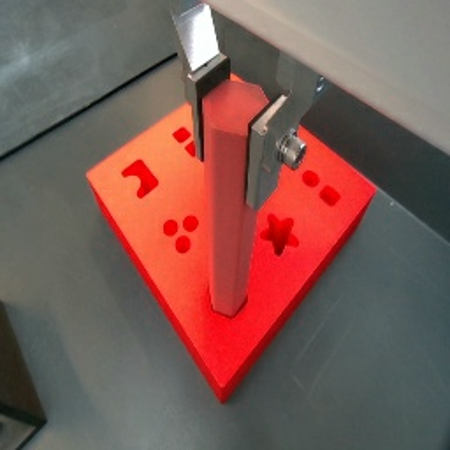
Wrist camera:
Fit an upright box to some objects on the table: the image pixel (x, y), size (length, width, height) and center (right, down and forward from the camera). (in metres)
1. red shape sorting board: [229, 109]; [0.032, 0.028, 0.188]; [0.003, 0.018, 0.197] m

